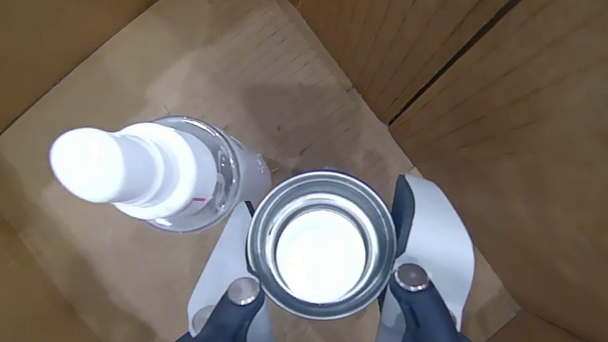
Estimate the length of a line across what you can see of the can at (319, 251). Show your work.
True size ≈ 4.0 cm
Endpoints: (298, 315), (345, 173)
Size in pixels = sqrt((345 - 298)^2 + (315 - 173)^2) = 150 px
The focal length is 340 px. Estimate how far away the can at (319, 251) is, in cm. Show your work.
Depth = focal length * true size / size in pixels = 340 * 4.0 / 150 = 9.1 cm
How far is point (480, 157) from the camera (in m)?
0.128
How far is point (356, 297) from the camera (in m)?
0.090
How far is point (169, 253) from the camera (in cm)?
20.2
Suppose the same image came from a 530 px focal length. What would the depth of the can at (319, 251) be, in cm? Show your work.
Depth = focal length * true size / size in pixels = 530 * 4.0 / 150 = 14.1 cm
